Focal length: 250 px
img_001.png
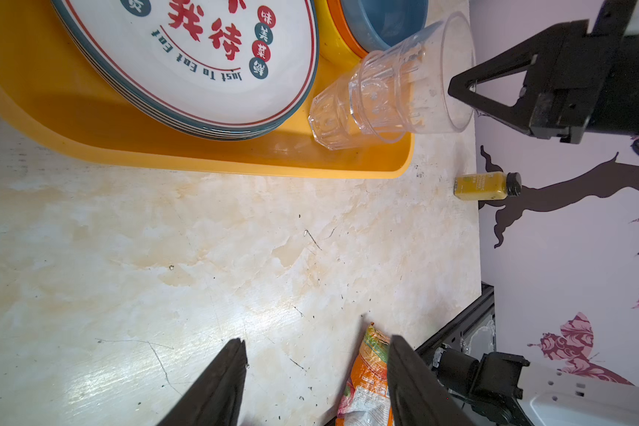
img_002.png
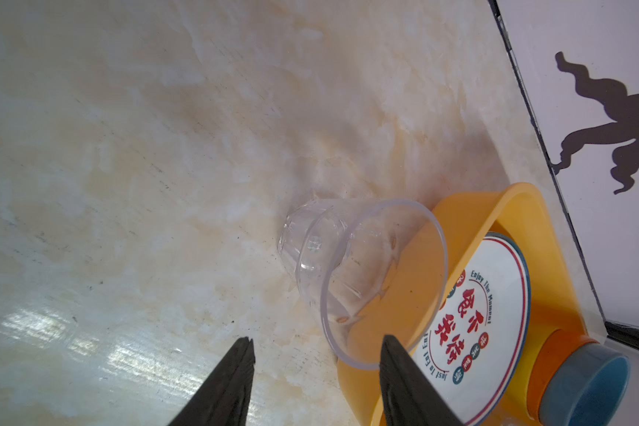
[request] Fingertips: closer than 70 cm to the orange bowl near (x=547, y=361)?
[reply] Yes
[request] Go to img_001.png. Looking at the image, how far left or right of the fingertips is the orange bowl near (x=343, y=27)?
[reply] 3.3 cm right
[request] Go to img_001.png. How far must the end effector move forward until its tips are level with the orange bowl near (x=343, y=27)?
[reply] Roughly 22.8 cm
